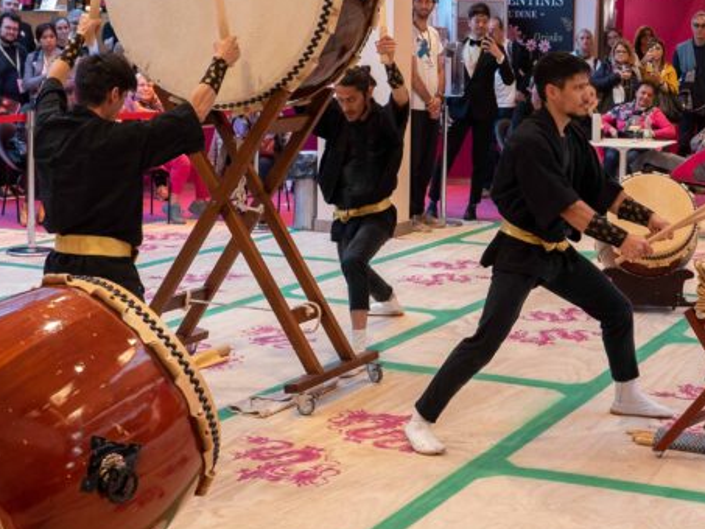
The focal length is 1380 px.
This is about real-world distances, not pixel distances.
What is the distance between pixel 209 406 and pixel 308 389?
6.92 ft

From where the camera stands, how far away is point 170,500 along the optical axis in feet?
11.0

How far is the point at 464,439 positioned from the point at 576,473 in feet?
1.75

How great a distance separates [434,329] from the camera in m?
6.87

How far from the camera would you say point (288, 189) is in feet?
36.3

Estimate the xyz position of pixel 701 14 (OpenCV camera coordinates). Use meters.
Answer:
(3.05, -2.19, 11.82)

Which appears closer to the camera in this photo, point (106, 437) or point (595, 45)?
point (106, 437)

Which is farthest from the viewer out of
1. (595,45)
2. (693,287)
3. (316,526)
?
(595,45)

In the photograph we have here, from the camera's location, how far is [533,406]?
5503 mm

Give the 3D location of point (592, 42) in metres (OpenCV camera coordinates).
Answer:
(2.17, -2.01, 12.36)

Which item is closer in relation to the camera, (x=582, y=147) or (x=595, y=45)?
(x=582, y=147)

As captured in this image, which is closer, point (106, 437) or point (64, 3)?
point (106, 437)

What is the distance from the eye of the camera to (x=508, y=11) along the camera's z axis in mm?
13076

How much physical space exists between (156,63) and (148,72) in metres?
0.06

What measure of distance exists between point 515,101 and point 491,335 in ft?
23.3

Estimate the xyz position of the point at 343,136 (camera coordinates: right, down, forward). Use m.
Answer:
(-0.04, -0.55, 6.00)

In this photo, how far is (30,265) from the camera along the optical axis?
8465 millimetres

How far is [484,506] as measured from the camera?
437 centimetres

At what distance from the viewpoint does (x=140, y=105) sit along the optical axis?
11.7 m

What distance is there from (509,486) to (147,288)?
11.8 feet

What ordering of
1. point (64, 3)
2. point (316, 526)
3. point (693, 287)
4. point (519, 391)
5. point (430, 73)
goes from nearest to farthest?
1. point (316, 526)
2. point (519, 391)
3. point (693, 287)
4. point (430, 73)
5. point (64, 3)

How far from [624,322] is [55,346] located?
2.51m

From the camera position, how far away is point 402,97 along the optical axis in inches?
234
